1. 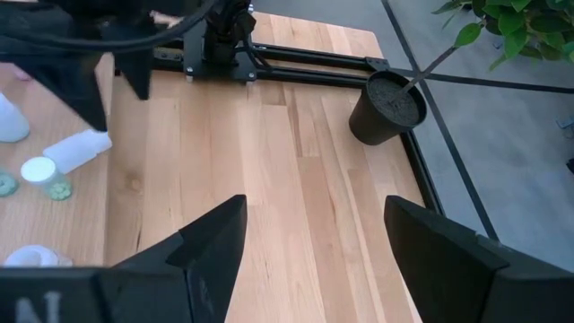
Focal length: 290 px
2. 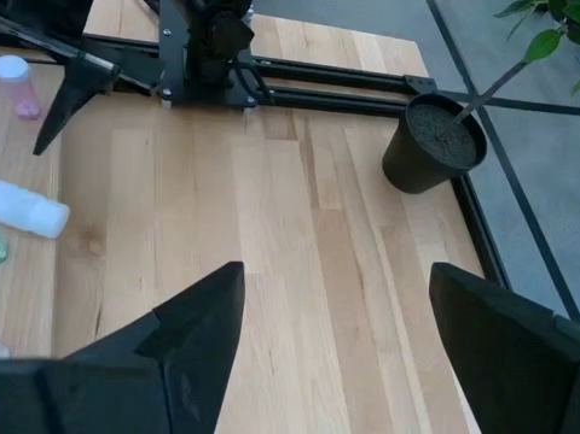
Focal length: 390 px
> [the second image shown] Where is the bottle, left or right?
Left
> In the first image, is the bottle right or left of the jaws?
Left
